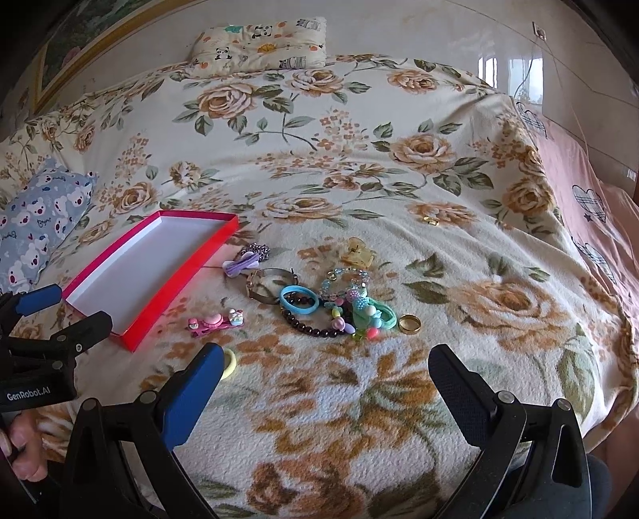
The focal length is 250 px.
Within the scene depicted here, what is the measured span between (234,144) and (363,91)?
381 millimetres

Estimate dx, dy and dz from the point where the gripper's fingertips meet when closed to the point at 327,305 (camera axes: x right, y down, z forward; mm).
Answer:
(2, -5, 104)

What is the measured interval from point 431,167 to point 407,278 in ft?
1.49

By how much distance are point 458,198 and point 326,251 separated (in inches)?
15.06

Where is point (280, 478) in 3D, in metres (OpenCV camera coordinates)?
(-0.028, 0.129, 0.112)

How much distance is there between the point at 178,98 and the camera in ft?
1.54

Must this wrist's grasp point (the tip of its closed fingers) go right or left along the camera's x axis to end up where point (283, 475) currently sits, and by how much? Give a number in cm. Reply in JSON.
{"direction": "left", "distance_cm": 2.7}

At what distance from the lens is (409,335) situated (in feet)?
0.66

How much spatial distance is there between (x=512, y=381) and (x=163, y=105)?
90.7 cm

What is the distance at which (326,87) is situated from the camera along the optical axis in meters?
0.53

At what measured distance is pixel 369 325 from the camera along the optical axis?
20.3 cm

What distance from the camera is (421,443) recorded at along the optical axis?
12.6 centimetres

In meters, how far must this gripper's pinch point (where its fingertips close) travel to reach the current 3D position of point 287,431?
0.07

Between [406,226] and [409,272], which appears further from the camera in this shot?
[406,226]

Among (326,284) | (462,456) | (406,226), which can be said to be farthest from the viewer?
(406,226)

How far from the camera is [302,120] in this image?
0.56 m

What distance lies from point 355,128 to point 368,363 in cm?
60.0

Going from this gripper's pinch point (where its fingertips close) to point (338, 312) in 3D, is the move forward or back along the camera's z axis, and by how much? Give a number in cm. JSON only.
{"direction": "forward", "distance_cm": 9.2}

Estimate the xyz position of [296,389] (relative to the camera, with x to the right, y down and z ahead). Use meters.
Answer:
(-0.020, 0.084, 0.164)

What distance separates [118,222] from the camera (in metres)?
0.47

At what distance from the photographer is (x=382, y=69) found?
0.51 metres

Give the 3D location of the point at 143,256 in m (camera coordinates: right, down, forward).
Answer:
(-0.307, -0.027, 0.335)

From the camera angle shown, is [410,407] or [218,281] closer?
[410,407]

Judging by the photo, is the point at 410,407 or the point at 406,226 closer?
the point at 410,407

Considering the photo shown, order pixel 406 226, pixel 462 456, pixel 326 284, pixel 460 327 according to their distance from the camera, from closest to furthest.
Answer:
1. pixel 462 456
2. pixel 460 327
3. pixel 326 284
4. pixel 406 226

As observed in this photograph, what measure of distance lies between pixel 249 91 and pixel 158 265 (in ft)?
1.71

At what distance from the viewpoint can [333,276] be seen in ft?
0.92
